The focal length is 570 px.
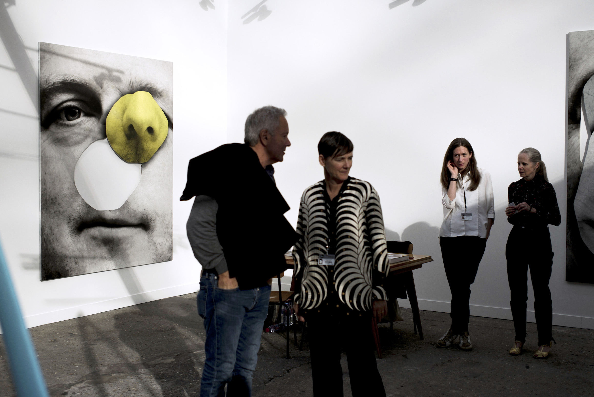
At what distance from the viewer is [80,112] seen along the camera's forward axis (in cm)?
608

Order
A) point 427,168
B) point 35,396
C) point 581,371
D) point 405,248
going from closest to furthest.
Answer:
point 35,396 → point 581,371 → point 405,248 → point 427,168

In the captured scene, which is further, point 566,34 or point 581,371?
point 566,34

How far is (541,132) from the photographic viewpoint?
5.90m

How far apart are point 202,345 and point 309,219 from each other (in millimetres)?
2663

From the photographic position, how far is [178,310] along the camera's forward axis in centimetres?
650

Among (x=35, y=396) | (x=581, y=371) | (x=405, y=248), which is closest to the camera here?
(x=35, y=396)

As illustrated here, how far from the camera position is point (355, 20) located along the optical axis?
7014mm

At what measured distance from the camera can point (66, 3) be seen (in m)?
5.97

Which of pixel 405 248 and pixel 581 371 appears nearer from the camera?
pixel 581 371

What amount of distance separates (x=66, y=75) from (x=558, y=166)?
5204mm

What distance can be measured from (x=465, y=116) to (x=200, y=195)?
4.43 m

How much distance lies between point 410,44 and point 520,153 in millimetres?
2474

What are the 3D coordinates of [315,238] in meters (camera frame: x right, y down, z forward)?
(0.10, 0.21, 2.92)

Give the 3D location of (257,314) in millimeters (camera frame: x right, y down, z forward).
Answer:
(-194, 562, 2782)

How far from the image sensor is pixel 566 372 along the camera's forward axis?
4.41m

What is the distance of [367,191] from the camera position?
9.61 feet

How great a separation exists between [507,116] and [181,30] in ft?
13.6

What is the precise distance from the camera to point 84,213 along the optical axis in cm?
612

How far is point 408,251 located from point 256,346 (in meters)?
3.02

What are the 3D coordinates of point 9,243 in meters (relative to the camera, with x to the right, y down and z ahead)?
(-2.76, 0.43, 5.49)

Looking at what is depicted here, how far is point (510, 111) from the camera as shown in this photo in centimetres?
606

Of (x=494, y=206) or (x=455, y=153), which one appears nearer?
(x=455, y=153)
